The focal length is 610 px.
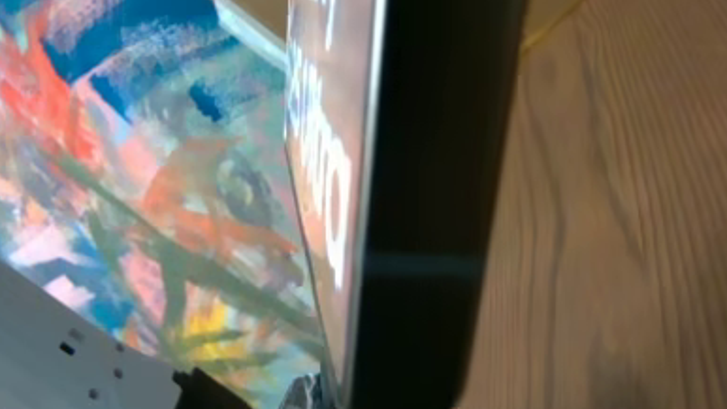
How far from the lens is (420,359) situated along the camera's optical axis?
0.183ft

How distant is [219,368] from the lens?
4.270 feet

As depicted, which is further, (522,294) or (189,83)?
(189,83)

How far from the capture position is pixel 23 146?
39.47 inches

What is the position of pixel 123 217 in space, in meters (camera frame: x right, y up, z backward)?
(-0.428, -0.023, -1.066)

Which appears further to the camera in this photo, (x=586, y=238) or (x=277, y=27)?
(x=277, y=27)

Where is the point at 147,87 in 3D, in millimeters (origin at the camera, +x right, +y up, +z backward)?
(-319, 173, -886)

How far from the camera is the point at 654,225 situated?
0.368 metres

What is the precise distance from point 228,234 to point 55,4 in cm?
44.3

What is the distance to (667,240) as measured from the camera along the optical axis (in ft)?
1.153

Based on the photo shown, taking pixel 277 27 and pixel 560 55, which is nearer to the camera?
pixel 560 55

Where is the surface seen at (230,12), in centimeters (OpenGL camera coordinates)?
(-17.0, 24.6, -77.1)

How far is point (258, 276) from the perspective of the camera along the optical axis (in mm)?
1095

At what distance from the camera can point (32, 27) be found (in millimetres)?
853

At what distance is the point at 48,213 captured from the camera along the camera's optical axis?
1097mm

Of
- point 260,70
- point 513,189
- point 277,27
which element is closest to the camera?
point 513,189

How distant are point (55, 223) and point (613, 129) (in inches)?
39.34

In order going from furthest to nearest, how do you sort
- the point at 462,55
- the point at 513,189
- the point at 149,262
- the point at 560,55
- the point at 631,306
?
the point at 149,262, the point at 560,55, the point at 513,189, the point at 631,306, the point at 462,55

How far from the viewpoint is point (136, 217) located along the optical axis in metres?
1.060

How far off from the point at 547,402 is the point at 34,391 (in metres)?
0.273

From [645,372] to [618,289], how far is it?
0.063 meters

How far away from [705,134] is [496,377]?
198 mm

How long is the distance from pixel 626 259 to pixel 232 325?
948mm
